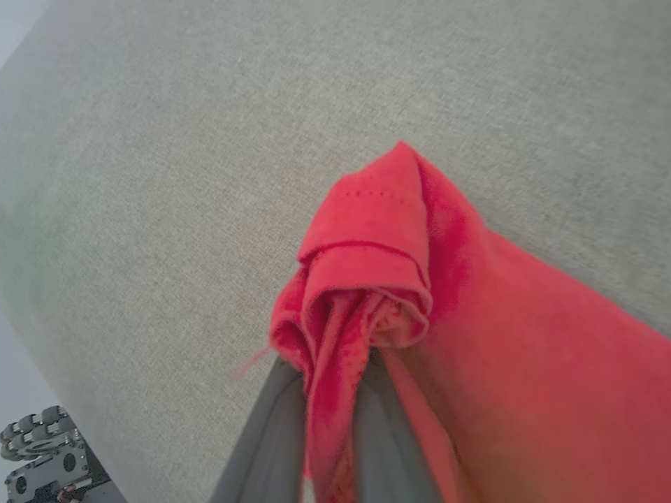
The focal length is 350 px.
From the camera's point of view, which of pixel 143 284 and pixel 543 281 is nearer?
pixel 543 281

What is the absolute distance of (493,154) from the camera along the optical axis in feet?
0.600

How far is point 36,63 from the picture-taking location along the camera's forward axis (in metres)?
0.358

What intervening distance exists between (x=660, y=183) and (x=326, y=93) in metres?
0.184

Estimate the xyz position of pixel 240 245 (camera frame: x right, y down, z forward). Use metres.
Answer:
(-0.058, -0.003, 0.208)

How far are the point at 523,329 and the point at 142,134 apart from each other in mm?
282

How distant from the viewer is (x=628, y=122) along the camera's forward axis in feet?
0.567

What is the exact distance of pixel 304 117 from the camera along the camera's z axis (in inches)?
8.67

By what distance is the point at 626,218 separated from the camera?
0.522 ft

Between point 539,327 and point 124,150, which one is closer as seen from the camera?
point 539,327

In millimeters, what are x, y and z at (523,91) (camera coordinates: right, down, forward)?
(104, -89, 191)

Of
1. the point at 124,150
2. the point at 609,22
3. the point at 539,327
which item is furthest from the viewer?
the point at 124,150

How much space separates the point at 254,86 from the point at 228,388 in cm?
19.9

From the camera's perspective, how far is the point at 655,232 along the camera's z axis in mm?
155

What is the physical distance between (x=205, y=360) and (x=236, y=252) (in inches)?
2.59

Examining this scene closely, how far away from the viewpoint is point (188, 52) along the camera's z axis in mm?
273

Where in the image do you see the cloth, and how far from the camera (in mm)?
[542,362], 139 mm

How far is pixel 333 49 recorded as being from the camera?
0.764ft
